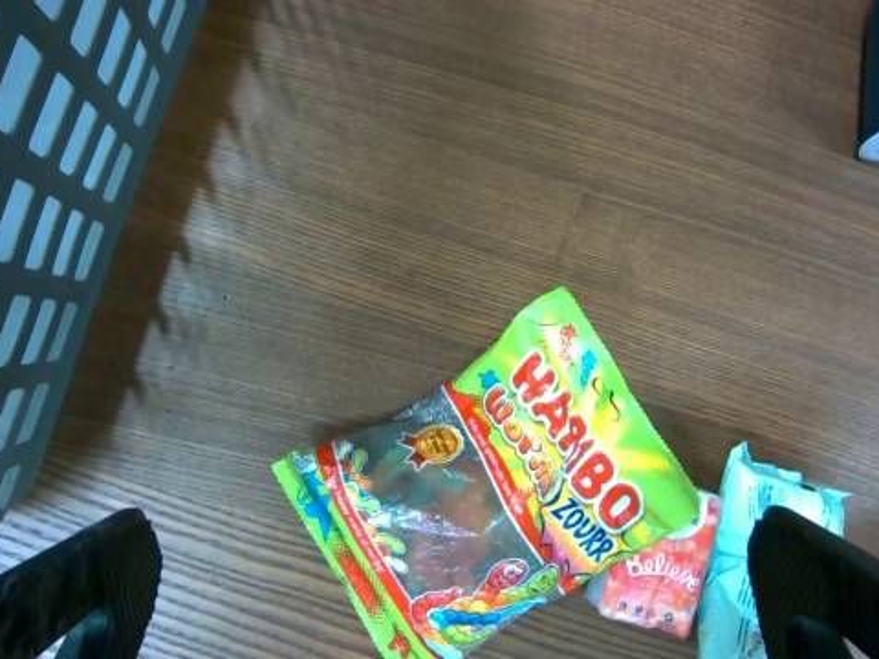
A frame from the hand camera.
- To push the teal plastic packet near 759,486 aside, should the gripper travel along the left or right part of the frame?
- Right
- For 'the gripper does not have the teal plastic packet near 759,486 on its ___ side' to be inaccurate in the camera view, which word goes in the blank, right or left?
- Right
